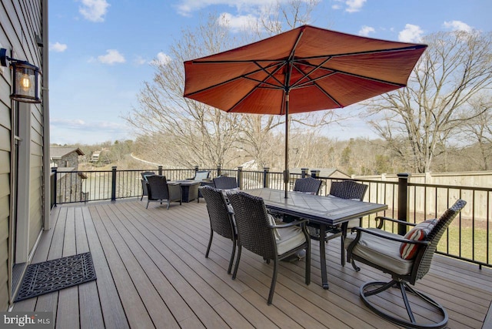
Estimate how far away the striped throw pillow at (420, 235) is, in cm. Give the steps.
Edge pixels: (431, 218), (404, 259)
Actual span ≈ 37.6 cm
Span in the image = √((431 − 404)² + (259 − 218)²) = 49 px
Focal length ≈ 220 px
Distance from the camera = focal length × actual span / span in the image = 220 × 37.6 / 49 = 168.8 cm
